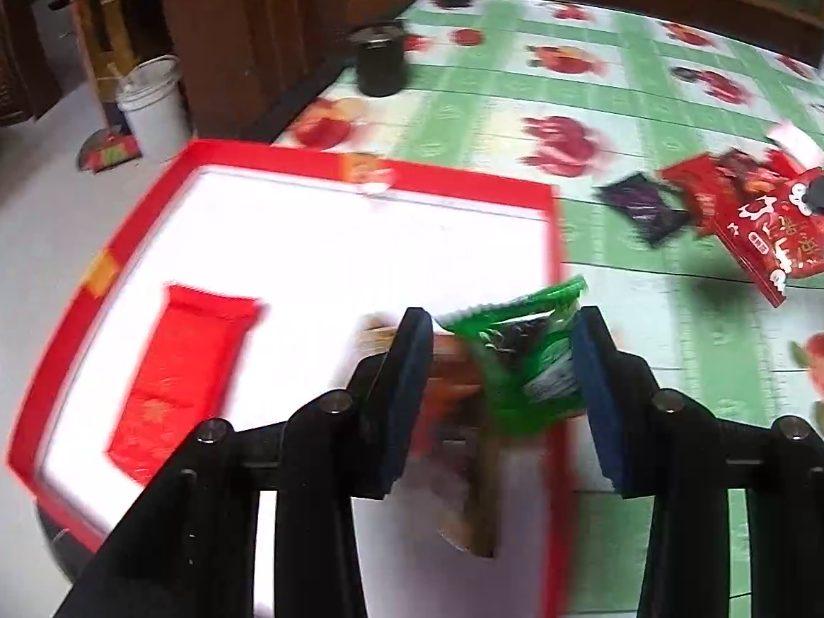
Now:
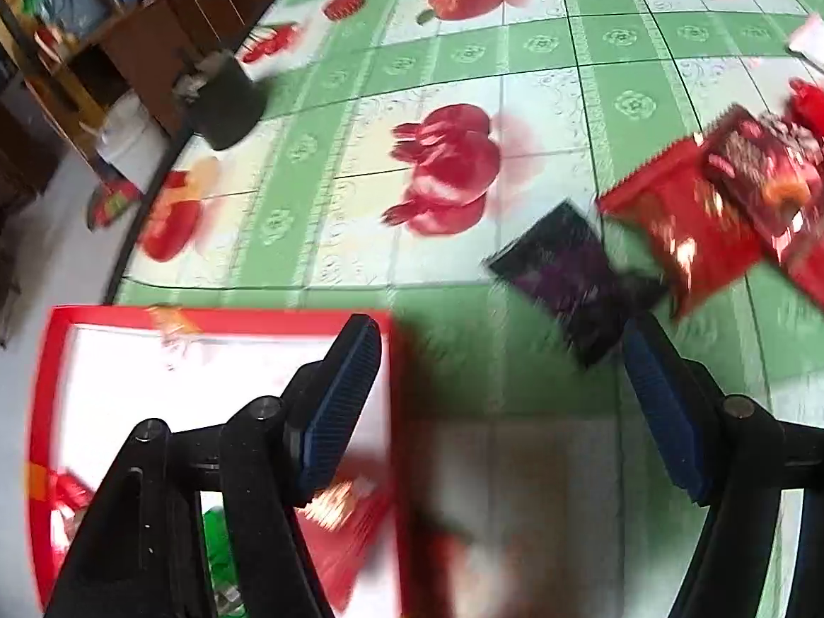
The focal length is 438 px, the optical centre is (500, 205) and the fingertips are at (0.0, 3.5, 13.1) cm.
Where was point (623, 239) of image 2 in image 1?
[668, 196]
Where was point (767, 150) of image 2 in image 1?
[749, 168]
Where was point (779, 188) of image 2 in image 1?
[754, 185]
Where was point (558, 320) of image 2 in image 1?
[640, 218]
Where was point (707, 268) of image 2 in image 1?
[716, 212]
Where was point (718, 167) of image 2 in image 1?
[722, 171]
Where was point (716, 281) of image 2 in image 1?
[720, 220]
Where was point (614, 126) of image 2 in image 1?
[660, 150]
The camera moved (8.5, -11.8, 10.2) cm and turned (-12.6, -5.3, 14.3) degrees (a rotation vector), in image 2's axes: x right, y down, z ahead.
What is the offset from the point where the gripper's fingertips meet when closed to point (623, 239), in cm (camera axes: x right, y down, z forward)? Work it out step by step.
Match in image 1: (668, 196)
Lens distortion: small
With the camera's turn undone = (668, 196) rotated by (12.6, 5.3, -14.3) degrees = (703, 45)
Parallax in y = 45 - 239 = -194 px
Pixels from centre = 45 - 205 = -160 px
Depth = (focal length * move down - pixels from centre * move ahead) / parallax = (438 * (-11.8) - (-160) * 10.2) / (-194) = (-5168.4 - (-1632)) / (-194) = -3536.4 / (-194) = 18.2 cm
Right of the camera ~ 5.3 cm
Down from the camera ~ 1.4 cm
From the fingertips = (right, down, depth) - fingertips = (5.3, 1.4, 18.2) - (0.0, 3.5, 13.1) = (5.3, -2.1, 5.1) cm
Between the fingers? no
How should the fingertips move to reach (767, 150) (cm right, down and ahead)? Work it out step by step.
Match in image 1: (749, 168)
Lens distortion: too large to triangulate
Estimated depth ~ 16.1 cm
Right of the camera ~ 11.4 cm
Down from the camera ~ -2.4 cm
From the fingertips = (right, down, depth) - fingertips = (11.4, -2.4, 16.1) - (0.0, 3.5, 13.1) = (11.4, -5.9, 3.0) cm
Between the fingers? no
